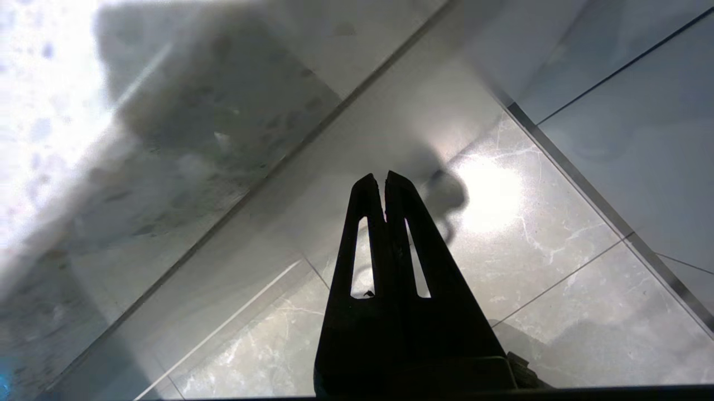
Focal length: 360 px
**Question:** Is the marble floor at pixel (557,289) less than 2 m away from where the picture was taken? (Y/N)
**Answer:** Y

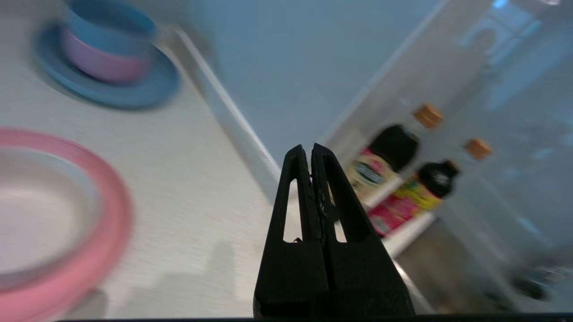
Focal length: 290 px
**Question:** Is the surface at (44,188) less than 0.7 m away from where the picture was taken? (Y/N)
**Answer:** Y

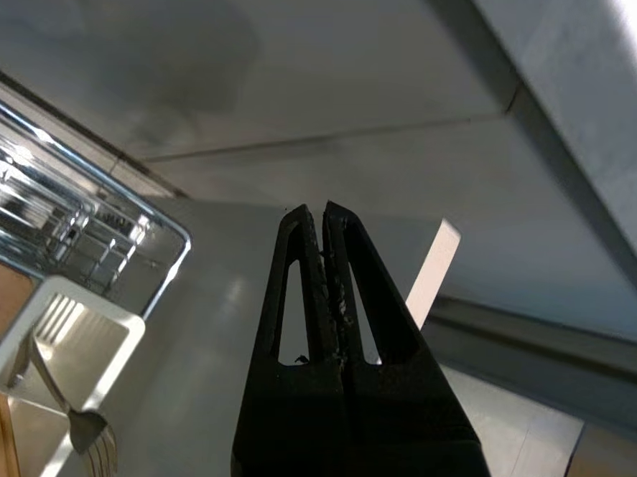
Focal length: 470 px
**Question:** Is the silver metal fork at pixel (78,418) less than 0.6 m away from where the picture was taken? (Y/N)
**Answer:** Y

